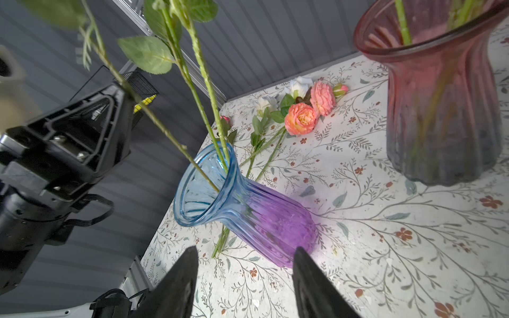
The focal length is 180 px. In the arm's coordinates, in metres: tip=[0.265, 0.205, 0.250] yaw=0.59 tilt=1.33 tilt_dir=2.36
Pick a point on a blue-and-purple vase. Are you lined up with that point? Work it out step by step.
Blue-and-purple vase: pixel (248, 203)
Going straight down, the gripper lands at: (360, 308)
Offset right in the picture ≈ -0.052 m
Offset up in the picture ≈ 0.084 m
Picture right, in the arm's axes = (cos(yaw), sin(yaw)) = (cos(0.59), sin(0.59)) = (0.831, 0.556)
Picture up, in the arm's axes = (-sin(yaw), cos(yaw)) = (-0.556, 0.831)
Move = offset right × picture right + offset up × picture up = -0.052 × (0.831, 0.556) + 0.084 × (-0.556, 0.831) = (-0.090, 0.041) m
Goal = tip + move = (0.265, 0.205) + (-0.090, 0.041) = (0.175, 0.246) m
Distance to move = √((-0.090)² + 0.041²) = 0.099 m
Lined up (within 0.02 m)? 0.099 ≥ 0.02, so no
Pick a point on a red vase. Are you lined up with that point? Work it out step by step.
Red vase: pixel (441, 110)
Going straight down, the gripper lands at: (360, 308)
Offset right in the picture ≈ 0.152 m
Offset up in the picture ≈ 0.109 m
Picture right, in the arm's axes = (cos(yaw), sin(yaw)) = (cos(0.59), sin(0.59)) = (0.831, 0.556)
Picture up, in the arm's axes = (-sin(yaw), cos(yaw)) = (-0.556, 0.831)
Move = offset right × picture right + offset up × picture up = 0.152 × (0.831, 0.556) + 0.109 × (-0.556, 0.831) = (0.066, 0.175) m
Goal = tip + move = (0.265, 0.205) + (0.066, 0.175) = (0.331, 0.380) m
Distance to move = √(0.066² + 0.175²) = 0.187 m
Lined up (within 0.02 m)? 0.187 ≥ 0.02, so no
